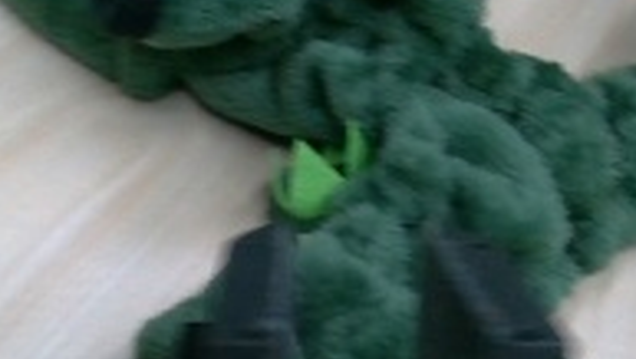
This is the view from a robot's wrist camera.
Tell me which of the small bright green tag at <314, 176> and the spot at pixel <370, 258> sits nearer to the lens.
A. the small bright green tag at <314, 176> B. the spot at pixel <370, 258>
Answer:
B
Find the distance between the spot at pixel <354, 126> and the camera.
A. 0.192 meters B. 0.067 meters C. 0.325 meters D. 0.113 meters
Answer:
A
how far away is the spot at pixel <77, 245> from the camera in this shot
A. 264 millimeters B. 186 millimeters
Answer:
B
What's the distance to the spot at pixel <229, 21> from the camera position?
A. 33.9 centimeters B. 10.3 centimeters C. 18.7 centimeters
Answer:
C
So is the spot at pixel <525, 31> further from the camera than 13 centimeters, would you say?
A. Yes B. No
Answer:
A
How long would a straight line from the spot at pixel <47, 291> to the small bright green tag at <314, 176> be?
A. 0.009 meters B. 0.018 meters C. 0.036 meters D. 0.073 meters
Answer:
D
